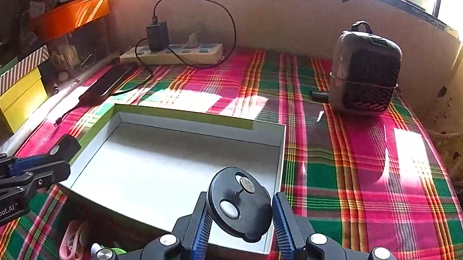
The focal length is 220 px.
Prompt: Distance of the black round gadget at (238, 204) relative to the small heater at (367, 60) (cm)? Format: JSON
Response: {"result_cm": 26.9}

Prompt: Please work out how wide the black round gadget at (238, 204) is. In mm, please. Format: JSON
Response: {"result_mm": 41}

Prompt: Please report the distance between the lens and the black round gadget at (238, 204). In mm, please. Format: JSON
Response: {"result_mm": 112}

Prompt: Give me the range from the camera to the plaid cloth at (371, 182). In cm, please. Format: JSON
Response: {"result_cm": 22.4}

